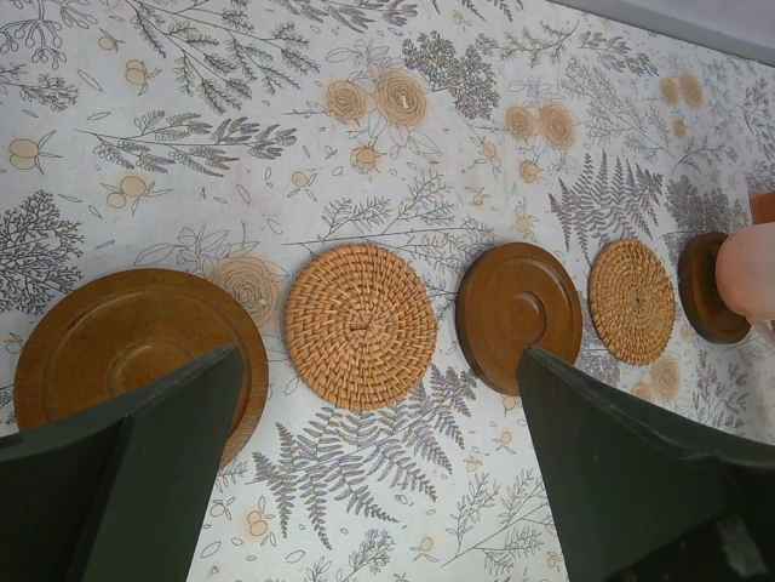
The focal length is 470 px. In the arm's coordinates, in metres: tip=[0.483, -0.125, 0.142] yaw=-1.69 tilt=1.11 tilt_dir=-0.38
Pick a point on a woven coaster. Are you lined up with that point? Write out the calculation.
Woven coaster: at (359, 312)
Spot straight below the gripper: (275, 366)
Offset right in the image ≈ 0.046 m
Offset up in the image ≈ 0.033 m
Image right, in the arm's axes = (cos(yaw), sin(yaw)) = (cos(-1.69), sin(-1.69)) = (-0.119, -0.993)
Image up, in the arm's axes = (-sin(yaw), cos(yaw)) = (0.993, -0.119)
Move = offset right * image right + offset up * image up = 0.046 * (-0.119, -0.993) + 0.033 * (0.993, -0.119) = (0.027, -0.050) m
Target = tip + move = (0.483, -0.125) + (0.027, -0.050) = (0.510, -0.175) m
Distance to move = sqrt(0.027^2 + (-0.050)^2) = 0.057 m
Lined up (within 0.02 m)? 0.057 >= 0.02, so no
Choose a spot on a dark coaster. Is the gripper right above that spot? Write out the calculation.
Dark coaster: at (517, 303)
Spot straight below the gripper: (275, 366)
Offset right in the image ≈ 0.169 m
Offset up in the image ≈ 0.046 m
Image right, in the arm's axes = (cos(yaw), sin(yaw)) = (cos(-1.69), sin(-1.69)) = (-0.119, -0.993)
Image up, in the arm's axes = (-sin(yaw), cos(yaw)) = (0.993, -0.119)
Move = offset right * image right + offset up * image up = 0.169 * (-0.119, -0.993) + 0.046 * (0.993, -0.119) = (0.026, -0.173) m
Target = tip + move = (0.483, -0.125) + (0.026, -0.173) = (0.509, -0.298) m
Distance to move = sqrt(0.026^2 + (-0.173)^2) = 0.175 m
Lined up (within 0.02 m)? 0.175 >= 0.02, so no
